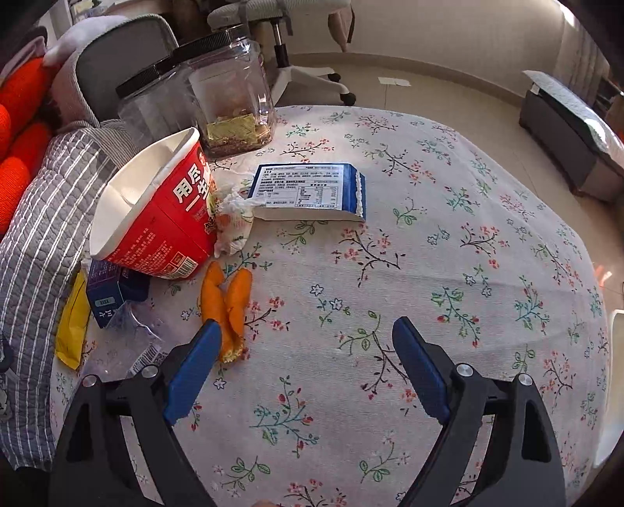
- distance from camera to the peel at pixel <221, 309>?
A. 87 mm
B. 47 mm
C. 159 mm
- C. 159 mm
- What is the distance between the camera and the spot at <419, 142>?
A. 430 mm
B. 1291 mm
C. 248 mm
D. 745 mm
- C. 248 mm
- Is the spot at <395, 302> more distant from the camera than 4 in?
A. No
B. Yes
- B. Yes
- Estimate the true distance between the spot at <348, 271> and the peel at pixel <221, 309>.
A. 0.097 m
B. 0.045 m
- A. 0.097 m
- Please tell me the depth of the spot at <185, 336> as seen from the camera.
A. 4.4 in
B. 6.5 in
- B. 6.5 in
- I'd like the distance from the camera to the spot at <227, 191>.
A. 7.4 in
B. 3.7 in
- A. 7.4 in
